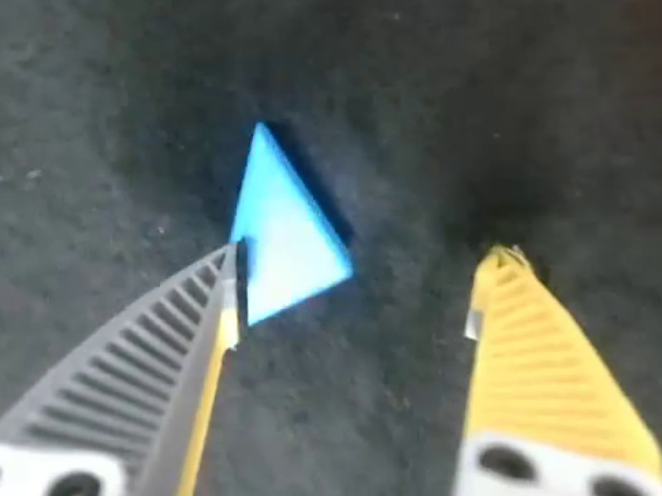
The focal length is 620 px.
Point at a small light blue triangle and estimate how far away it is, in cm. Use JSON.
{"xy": [285, 226], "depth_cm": 12.0}
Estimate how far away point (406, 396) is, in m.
0.139
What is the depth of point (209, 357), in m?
0.102
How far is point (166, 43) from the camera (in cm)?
11.1
